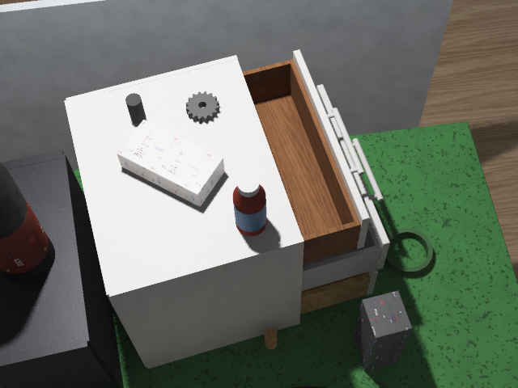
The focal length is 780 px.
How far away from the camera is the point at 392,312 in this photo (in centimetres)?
128.2

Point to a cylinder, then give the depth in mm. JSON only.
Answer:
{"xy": [270, 338], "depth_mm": 1405}

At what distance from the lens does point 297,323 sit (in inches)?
58.01

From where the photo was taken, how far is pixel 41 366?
3.907ft

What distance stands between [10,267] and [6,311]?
0.266 feet

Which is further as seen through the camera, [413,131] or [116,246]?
[413,131]

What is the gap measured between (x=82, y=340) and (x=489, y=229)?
839 millimetres

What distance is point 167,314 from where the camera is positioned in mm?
1247

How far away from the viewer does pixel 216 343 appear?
56.41 inches

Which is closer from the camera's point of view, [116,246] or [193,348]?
[116,246]

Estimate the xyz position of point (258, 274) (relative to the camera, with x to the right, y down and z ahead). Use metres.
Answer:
(-0.001, 0.125, 1.216)

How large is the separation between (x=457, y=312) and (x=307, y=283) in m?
0.33

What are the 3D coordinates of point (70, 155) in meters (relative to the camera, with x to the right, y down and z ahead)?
(-0.496, -0.101, 2.058)

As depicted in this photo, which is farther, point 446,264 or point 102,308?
point 446,264

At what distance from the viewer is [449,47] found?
2875mm

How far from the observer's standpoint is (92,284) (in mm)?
1319

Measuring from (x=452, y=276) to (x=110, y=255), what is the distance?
2.294 feet

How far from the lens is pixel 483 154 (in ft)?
8.69
